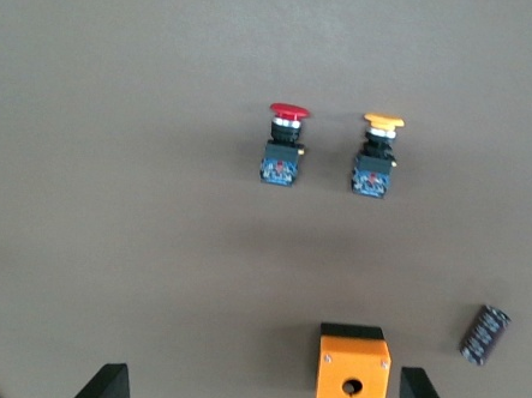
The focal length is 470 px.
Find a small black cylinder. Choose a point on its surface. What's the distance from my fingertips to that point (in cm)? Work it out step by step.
Where the fingertips would meet: at (269, 379), depth ≈ 16.4 cm
Small black cylinder: at (485, 335), depth ≈ 50.9 cm
Ahead = object depth - fingertip depth = 50.9 - 16.4 = 34.5 cm
Right of the fingertips ≈ 21.5 cm
Down from the fingertips ≈ 7.8 cm
Straight-line distance = sqrt(ahead^2 + right^2 + down^2) = sqrt(34.5^2 + 21.5^2 + 7.8^2) = 41.4 cm
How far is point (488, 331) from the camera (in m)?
0.507
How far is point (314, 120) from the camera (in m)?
0.473
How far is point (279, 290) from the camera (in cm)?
52.5
